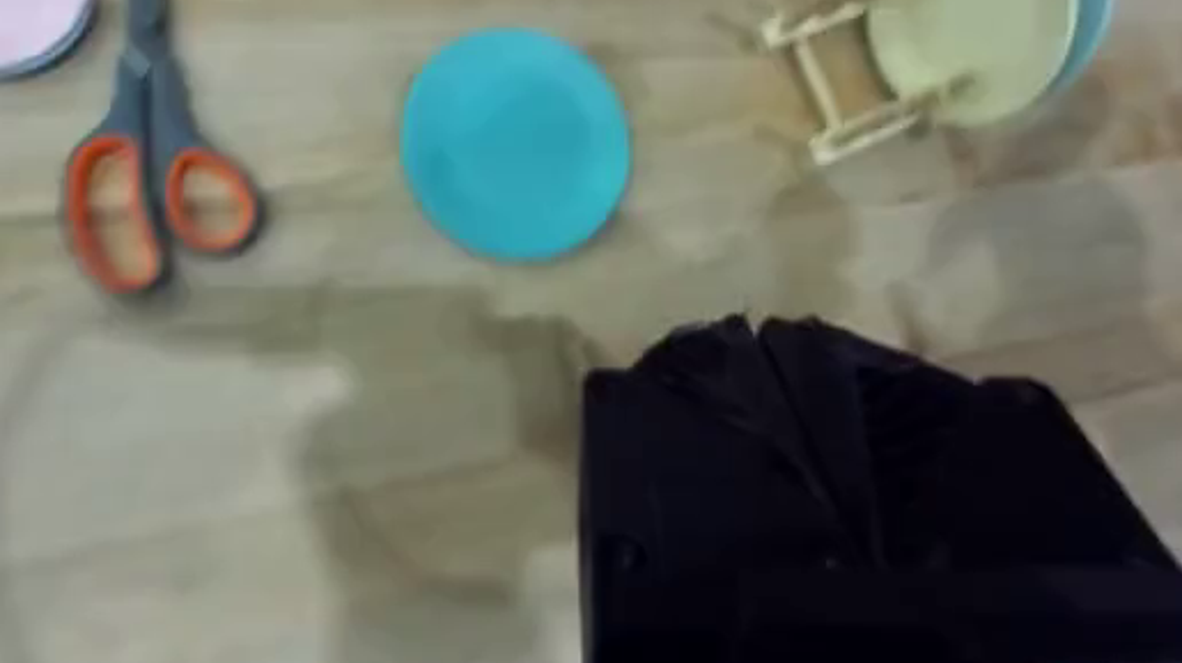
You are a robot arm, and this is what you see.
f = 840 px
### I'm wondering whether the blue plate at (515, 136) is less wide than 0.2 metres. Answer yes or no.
Yes

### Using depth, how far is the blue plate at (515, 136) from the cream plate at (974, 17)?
0.237 metres

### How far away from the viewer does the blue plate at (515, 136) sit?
0.414 metres

